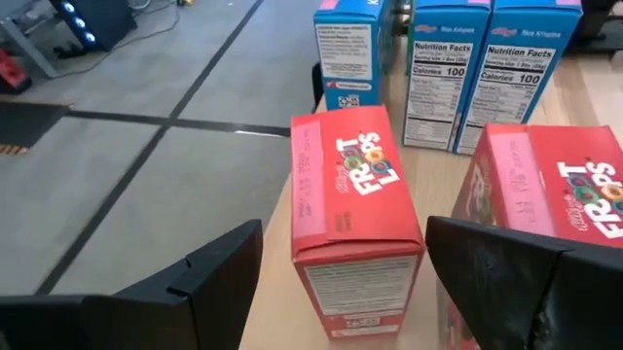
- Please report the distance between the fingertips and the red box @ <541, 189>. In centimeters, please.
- Distance from the claw tips to the red box @ <541, 189> is estimated at 6.7 cm.
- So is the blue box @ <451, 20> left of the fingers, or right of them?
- The blue box @ <451, 20> is positioned to the gripper's right.
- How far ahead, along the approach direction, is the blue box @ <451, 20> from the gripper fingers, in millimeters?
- The fingertips would draw even with the blue box @ <451, 20> after a forward move of 114 mm.
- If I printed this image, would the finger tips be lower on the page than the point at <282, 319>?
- No.
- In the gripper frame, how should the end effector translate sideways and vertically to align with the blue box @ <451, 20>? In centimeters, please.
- The in-plane displacement from the gripper axis to the blue box @ <451, 20> amounts to 7.2 cm right and 8.0 cm up.
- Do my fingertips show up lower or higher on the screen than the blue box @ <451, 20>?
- In the image, the fingertips appear lower than the blue box @ <451, 20>.
